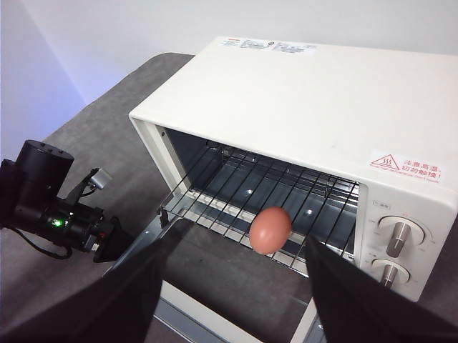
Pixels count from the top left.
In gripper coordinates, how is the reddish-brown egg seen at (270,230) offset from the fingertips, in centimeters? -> right: 4.2 centimeters; down: 12.9 centimeters; forward: 22.0 centimeters
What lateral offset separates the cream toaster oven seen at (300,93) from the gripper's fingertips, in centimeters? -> right: 7.3 centimeters
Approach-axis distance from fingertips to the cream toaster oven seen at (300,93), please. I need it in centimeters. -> 26.1 centimeters
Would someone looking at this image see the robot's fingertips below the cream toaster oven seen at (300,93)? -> yes
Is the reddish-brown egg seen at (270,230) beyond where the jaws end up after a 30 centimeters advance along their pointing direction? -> no
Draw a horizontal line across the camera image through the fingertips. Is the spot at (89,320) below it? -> yes
